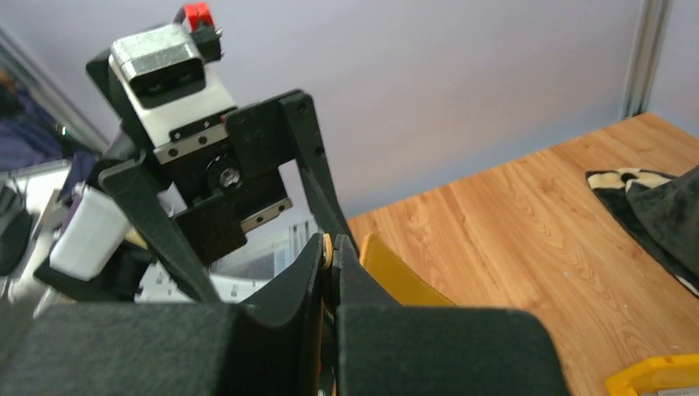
Question: Estimate the distance from the camera to the spot at 387,33.
Answer: ~603 mm

Question: The spot at 660,78 nearer to the lens than the spot at 302,346? (Y/N)
Answer: N

Question: Next: the spot at 190,280 or the spot at 89,236, which is closer to the camera?
Answer: the spot at 190,280

Question: Please report the distance between the lens and the spot at 382,179.
Answer: ~800 mm

Question: Could you estimate how far the spot at 38,68 is from the camera?
Answer: ~553 mm

